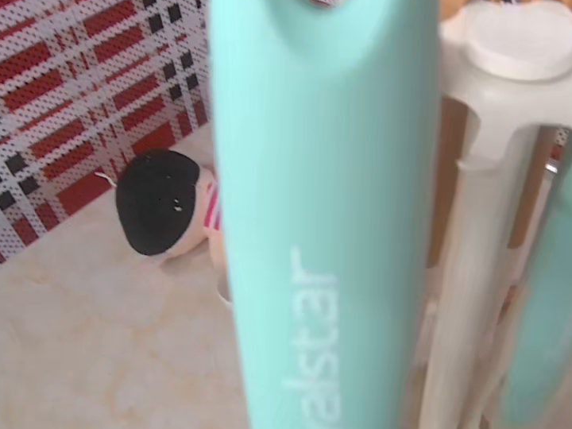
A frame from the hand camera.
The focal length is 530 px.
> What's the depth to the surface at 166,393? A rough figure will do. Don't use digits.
fifty-two centimetres
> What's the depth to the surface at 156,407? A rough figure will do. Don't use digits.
fifty-one centimetres
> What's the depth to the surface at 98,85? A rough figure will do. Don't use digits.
seventy centimetres
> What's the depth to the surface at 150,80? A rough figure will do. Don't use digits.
seventy-five centimetres
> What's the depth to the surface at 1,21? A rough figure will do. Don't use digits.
fifty-eight centimetres
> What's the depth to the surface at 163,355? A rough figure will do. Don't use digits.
fifty-five centimetres
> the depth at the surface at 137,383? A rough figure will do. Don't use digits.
fifty-three centimetres
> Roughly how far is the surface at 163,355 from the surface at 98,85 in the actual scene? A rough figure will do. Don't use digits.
thirty-four centimetres
